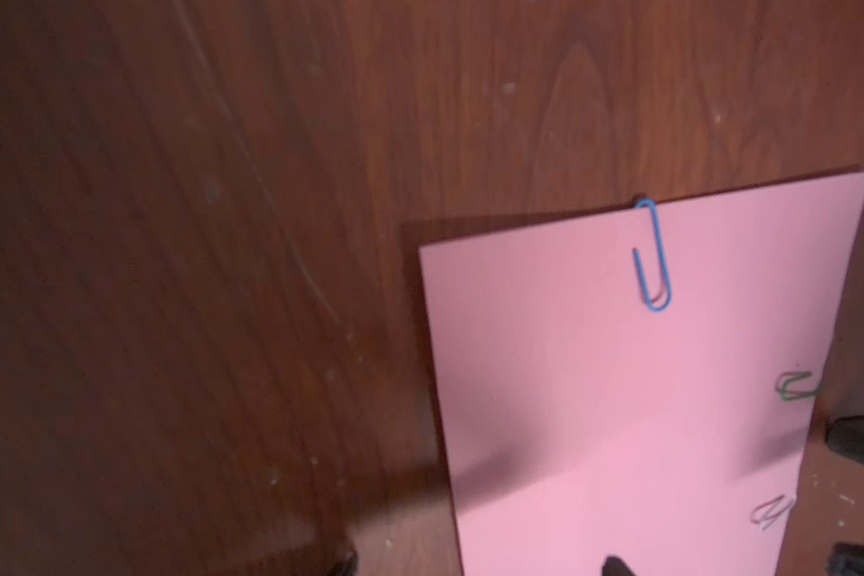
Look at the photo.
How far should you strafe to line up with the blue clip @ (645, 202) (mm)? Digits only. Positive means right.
41
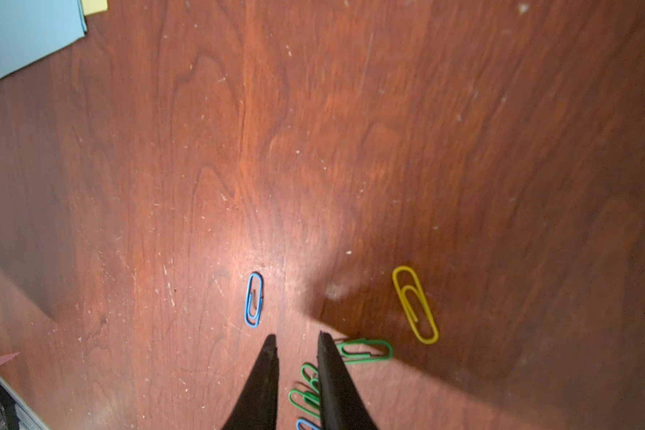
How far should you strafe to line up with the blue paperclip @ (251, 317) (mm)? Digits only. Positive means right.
-25
